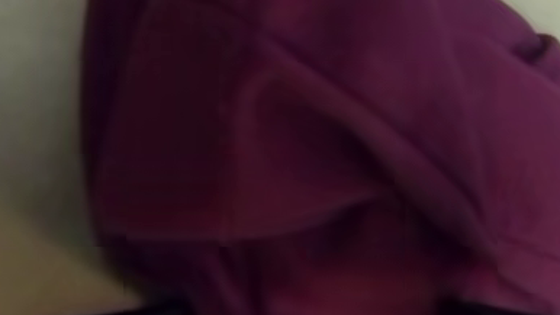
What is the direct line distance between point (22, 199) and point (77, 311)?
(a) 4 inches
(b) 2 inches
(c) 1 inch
(c)
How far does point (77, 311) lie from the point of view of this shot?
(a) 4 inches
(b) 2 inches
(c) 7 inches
(a)
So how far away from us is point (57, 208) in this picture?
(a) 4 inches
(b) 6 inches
(a)
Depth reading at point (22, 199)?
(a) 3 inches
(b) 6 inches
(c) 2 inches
(a)
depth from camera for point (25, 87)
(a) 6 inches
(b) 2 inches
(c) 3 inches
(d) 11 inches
(c)
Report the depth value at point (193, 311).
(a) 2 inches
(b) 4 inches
(b)
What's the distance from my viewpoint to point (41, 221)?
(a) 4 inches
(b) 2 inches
(a)
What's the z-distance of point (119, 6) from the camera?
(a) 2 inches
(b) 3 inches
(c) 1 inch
(b)
